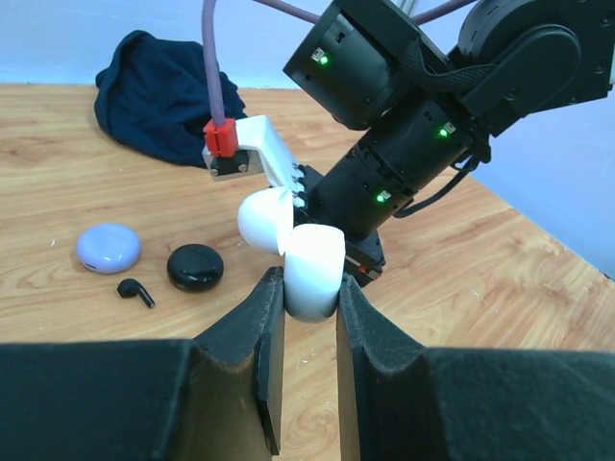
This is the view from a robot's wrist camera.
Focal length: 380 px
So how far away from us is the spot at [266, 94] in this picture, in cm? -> 70.4 centimeters.
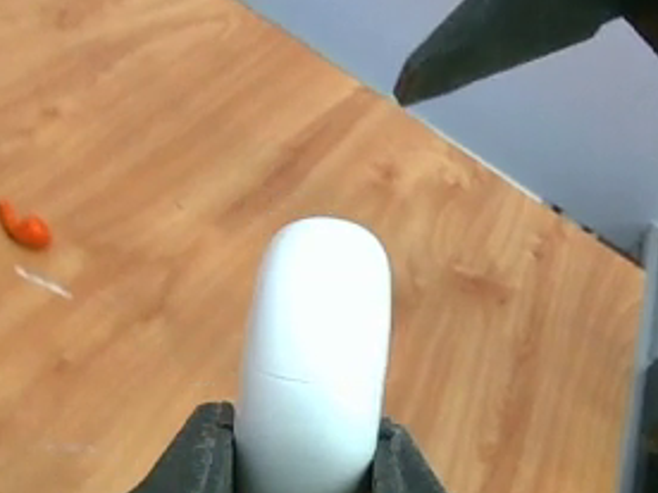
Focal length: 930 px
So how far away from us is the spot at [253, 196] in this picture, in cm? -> 54.4 centimeters.
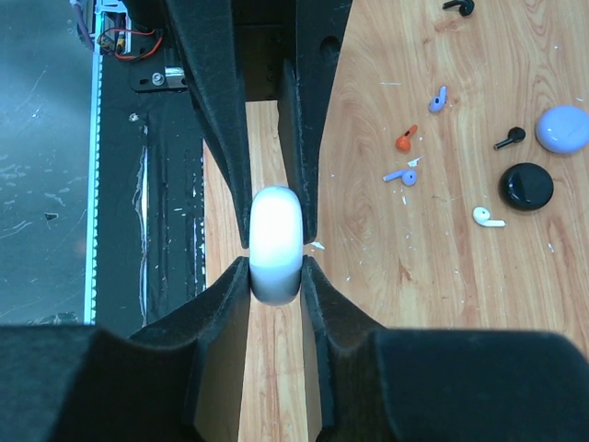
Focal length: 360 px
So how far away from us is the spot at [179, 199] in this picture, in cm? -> 38.6 centimeters.
